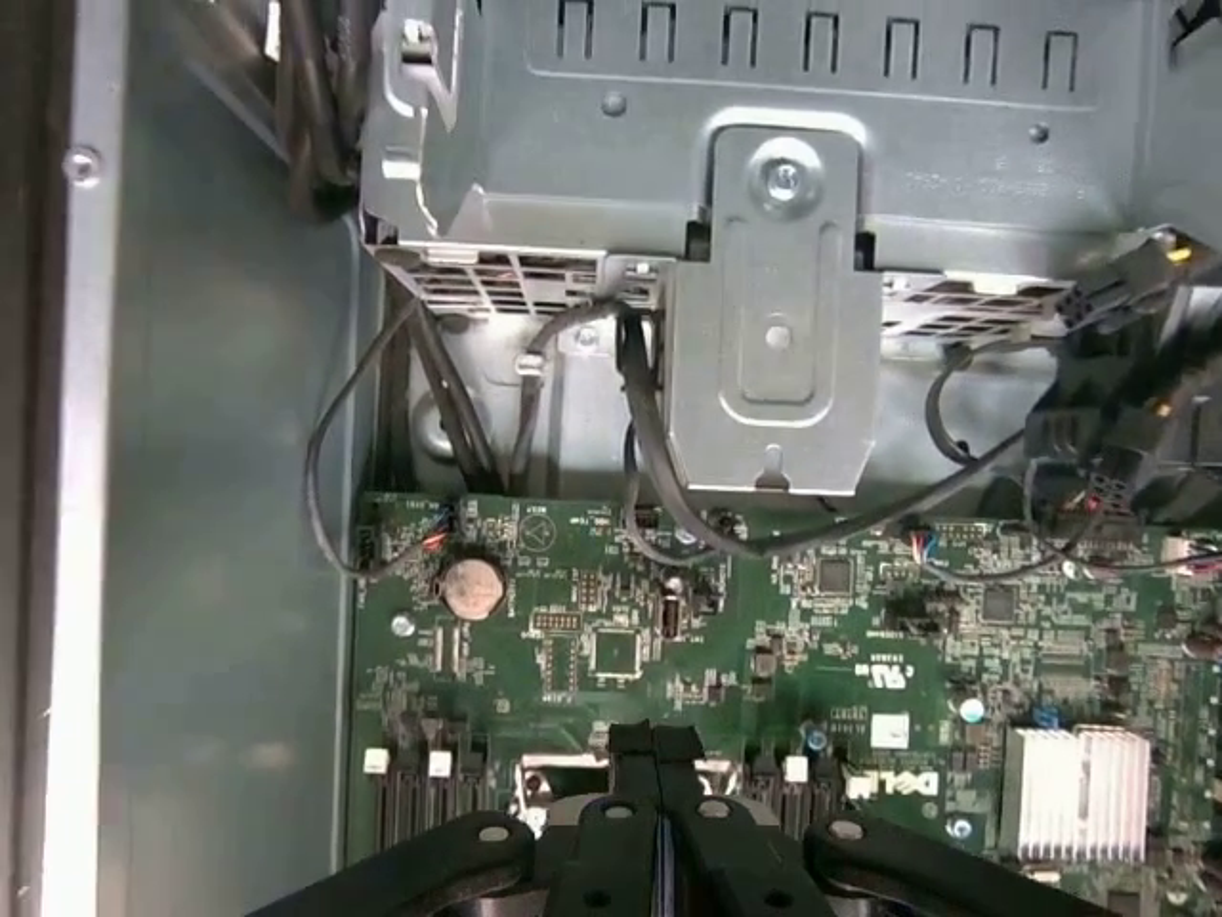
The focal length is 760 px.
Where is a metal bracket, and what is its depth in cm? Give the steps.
Position in the image: (774, 323)
Opposite edges: (768, 487), (780, 130)
Size in the image = sqrt((780 - 768)^2 + (487 - 130)^2) = 357 px
Real size: about 8.4 cm
Depth = focal length * real size / size in the image = 760 * 8.4 / 357 = 17.9 cm
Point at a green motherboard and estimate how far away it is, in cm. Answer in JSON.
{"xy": [842, 679], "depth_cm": 26.4}
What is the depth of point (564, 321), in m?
0.25
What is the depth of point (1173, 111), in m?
0.17
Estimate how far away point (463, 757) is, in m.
0.25
